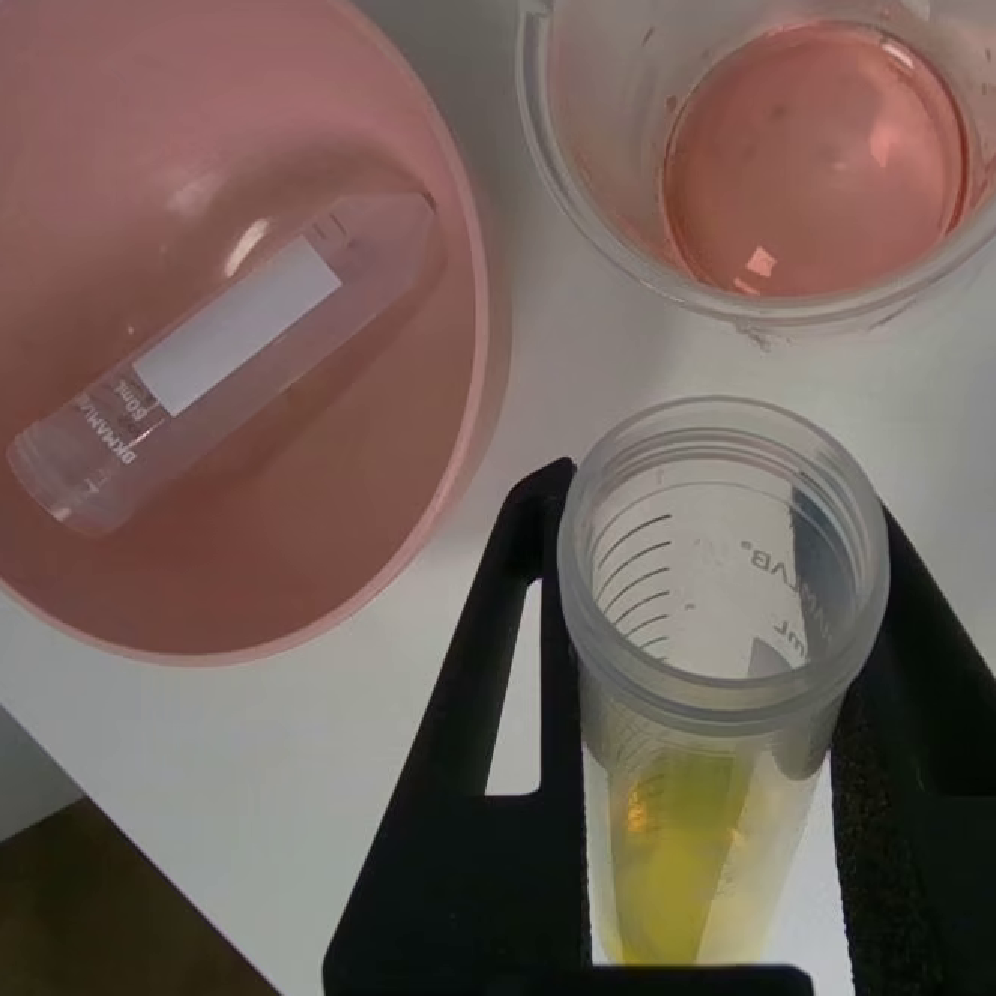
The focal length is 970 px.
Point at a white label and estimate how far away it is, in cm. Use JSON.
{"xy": [286, 289], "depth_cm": 22.6}
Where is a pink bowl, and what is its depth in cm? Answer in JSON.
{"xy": [125, 123], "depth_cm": 23.5}
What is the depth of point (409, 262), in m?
0.245
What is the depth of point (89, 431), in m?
0.223
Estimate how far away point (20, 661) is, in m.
0.322
